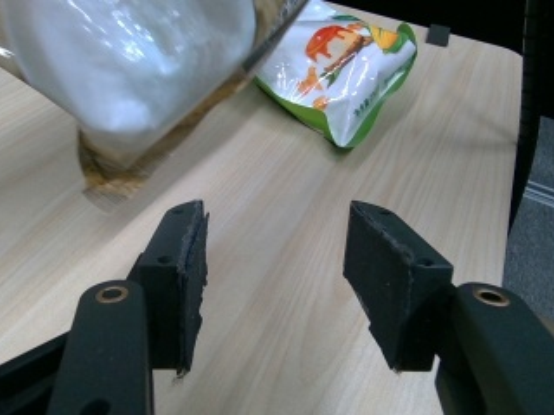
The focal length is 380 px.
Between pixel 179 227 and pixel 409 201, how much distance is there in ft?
0.581

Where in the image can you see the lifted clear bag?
[137, 59]

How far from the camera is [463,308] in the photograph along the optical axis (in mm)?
69

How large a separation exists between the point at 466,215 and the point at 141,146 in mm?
192

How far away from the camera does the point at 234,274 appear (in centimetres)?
18.5

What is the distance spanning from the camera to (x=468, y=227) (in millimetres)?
224

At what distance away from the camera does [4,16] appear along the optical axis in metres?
0.099

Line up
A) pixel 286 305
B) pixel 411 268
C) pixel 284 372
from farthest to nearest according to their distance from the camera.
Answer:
1. pixel 286 305
2. pixel 284 372
3. pixel 411 268

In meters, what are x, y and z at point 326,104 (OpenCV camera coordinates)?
(0.032, -0.069, 0.256)

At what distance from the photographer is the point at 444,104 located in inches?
12.18

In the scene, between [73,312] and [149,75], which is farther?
[73,312]

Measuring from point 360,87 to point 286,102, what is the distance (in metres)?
0.051

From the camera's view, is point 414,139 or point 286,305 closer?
point 286,305

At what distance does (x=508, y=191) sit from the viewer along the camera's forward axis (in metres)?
0.248

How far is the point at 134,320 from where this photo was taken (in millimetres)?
60

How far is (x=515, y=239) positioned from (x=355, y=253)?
116.4 cm

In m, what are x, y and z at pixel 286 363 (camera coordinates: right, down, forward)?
(0.004, 0.066, 0.159)

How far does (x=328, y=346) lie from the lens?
0.167 metres
